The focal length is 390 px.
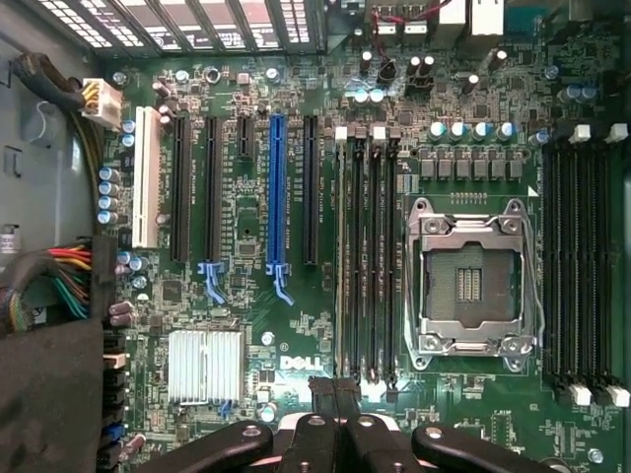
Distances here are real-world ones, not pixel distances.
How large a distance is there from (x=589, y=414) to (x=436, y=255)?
0.432 feet

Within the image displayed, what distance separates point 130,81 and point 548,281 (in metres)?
0.292

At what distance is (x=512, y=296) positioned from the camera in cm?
23.2

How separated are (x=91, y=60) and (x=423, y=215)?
23.4 centimetres

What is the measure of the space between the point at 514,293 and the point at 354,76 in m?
0.166

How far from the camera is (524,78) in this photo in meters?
0.238

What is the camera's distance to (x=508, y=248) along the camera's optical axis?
8.96 inches

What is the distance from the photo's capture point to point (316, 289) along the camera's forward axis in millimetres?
242

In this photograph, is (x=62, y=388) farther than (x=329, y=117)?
No

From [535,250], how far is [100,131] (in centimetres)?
28.5

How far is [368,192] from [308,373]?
11.8 centimetres

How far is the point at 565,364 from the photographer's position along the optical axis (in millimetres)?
226

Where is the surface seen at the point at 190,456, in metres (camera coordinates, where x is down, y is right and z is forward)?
(0.044, -0.025, 0.079)

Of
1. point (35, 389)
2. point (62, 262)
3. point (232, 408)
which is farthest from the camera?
point (232, 408)

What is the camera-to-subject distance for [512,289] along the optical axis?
232 mm

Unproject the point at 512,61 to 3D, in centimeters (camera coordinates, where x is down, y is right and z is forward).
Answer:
(-11.2, 12.3, 23.9)

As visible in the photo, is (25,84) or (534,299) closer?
(25,84)

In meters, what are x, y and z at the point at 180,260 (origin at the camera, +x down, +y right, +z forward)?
(0.012, -0.082, 0.238)

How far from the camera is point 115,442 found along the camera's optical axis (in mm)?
243

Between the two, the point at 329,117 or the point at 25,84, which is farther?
the point at 329,117

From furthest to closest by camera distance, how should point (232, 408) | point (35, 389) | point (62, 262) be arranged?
1. point (232, 408)
2. point (62, 262)
3. point (35, 389)

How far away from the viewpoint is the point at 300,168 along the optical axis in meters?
0.245

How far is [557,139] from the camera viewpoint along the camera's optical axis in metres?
0.221
